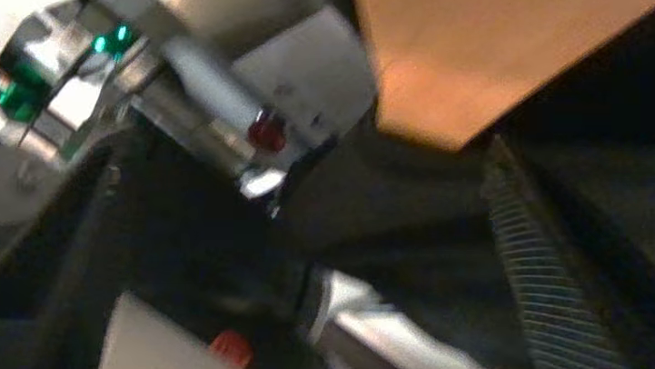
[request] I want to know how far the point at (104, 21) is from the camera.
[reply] 45.9 cm
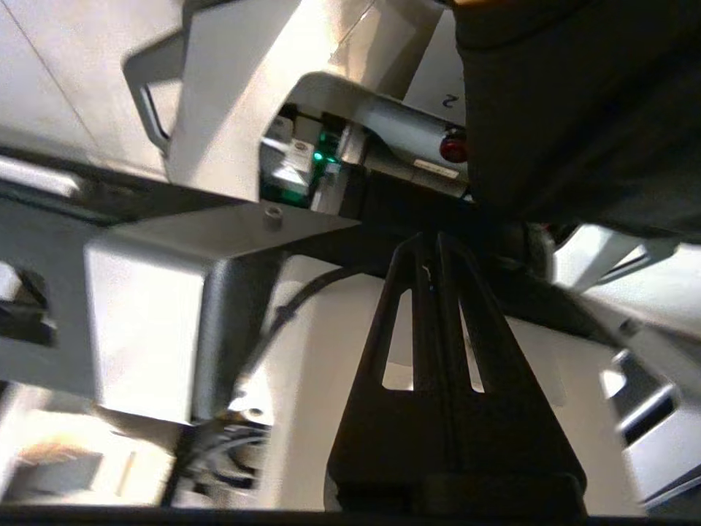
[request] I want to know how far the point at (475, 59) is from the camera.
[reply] 17.8 cm
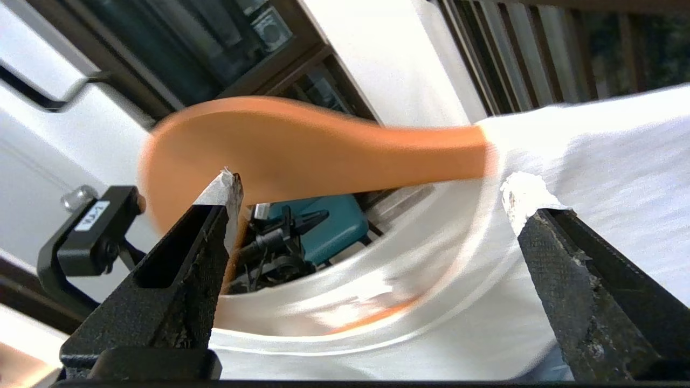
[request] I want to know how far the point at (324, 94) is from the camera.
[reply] 187.0 cm
